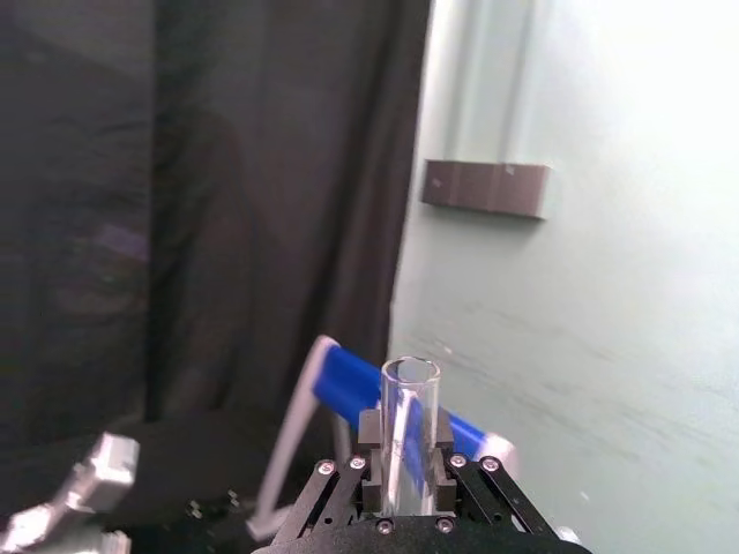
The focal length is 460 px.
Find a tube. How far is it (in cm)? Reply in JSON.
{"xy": [409, 397], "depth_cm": 13.4}
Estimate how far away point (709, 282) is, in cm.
60.8
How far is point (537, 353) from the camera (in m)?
0.799
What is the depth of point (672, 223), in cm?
63.7
